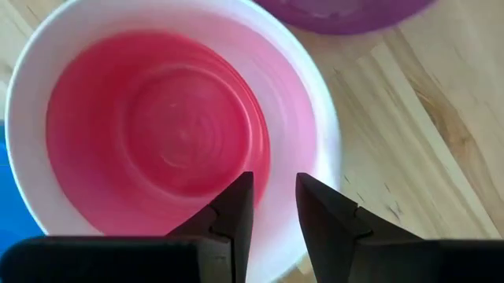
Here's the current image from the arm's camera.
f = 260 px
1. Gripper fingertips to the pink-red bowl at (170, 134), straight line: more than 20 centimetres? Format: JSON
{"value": false}
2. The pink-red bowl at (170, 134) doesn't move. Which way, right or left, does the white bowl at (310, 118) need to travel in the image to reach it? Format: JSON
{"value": "left"}
